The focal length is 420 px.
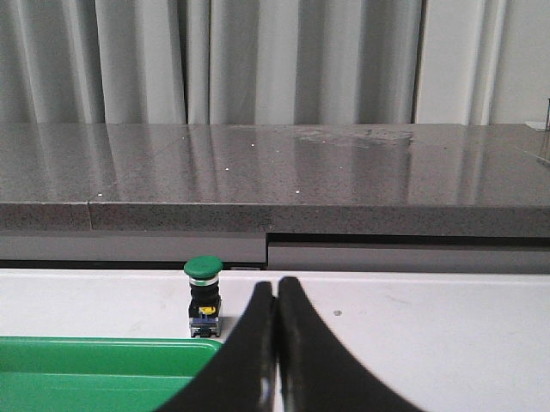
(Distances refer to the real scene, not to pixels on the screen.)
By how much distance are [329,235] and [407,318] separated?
149 millimetres

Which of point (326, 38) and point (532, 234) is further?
point (326, 38)

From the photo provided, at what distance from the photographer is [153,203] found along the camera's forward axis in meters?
0.542

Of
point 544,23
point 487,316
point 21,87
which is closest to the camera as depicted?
point 487,316

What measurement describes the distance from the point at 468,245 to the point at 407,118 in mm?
624

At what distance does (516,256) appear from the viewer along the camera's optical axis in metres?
0.553

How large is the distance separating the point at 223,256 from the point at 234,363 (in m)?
0.510

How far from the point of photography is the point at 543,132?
3.209ft

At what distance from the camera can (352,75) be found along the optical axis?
108.8 centimetres

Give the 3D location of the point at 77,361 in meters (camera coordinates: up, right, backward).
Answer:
(-0.151, -0.177, -0.389)

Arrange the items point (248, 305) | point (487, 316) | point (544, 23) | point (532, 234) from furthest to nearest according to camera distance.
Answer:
point (544, 23) → point (532, 234) → point (487, 316) → point (248, 305)

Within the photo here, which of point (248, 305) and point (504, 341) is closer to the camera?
point (248, 305)

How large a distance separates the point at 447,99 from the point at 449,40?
13.9 cm

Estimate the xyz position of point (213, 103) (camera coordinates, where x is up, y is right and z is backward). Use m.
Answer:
(0.243, -0.154, -1.110)

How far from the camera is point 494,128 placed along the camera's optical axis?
3.379 ft

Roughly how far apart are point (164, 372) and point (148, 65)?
890 mm

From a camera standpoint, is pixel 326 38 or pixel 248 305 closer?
pixel 248 305

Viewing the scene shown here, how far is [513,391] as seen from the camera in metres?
0.369

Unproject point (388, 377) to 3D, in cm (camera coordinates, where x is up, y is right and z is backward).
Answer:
(-16.4, 10.5, -38.6)

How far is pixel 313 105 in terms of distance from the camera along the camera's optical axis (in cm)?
114.3

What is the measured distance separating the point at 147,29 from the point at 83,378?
2.950 feet

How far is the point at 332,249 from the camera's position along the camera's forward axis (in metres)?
0.563

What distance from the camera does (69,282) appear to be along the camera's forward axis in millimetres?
545
